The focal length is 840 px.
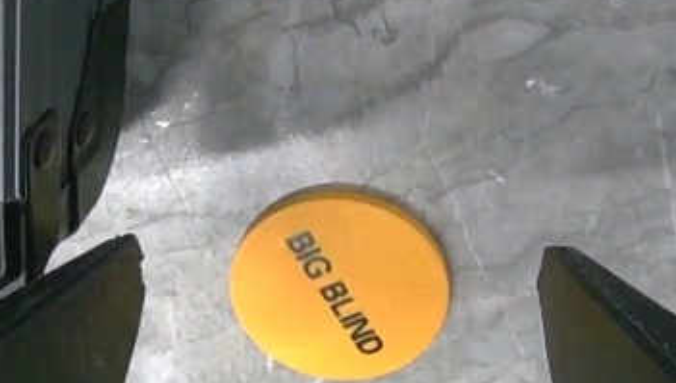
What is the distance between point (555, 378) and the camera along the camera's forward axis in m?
0.136

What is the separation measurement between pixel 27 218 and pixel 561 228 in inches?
4.13

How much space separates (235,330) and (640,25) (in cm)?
11.1

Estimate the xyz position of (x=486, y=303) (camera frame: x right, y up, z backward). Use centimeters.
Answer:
(3.3, -2.5, -18.5)

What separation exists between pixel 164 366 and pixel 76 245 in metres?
0.037

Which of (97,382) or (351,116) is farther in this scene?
(351,116)

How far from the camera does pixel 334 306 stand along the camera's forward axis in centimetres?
18.5

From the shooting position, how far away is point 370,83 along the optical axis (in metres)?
0.164

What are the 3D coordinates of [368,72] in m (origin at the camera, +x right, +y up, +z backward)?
(0.006, 0.023, -0.162)

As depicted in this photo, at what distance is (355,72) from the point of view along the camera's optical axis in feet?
0.534

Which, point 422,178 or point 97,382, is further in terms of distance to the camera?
point 422,178

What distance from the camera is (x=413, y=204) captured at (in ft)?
0.577

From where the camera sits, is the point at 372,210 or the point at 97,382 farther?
the point at 372,210

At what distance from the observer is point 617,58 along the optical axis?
0.512ft

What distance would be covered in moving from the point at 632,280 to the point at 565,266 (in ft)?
0.188

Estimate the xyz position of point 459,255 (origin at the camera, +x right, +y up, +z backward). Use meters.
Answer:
(0.026, -0.014, -0.180)

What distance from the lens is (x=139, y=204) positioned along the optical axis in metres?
0.183

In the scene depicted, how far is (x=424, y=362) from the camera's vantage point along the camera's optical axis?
19.5 cm

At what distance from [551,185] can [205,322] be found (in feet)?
0.278

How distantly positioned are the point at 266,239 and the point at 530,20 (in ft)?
0.233

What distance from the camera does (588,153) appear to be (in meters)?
0.166
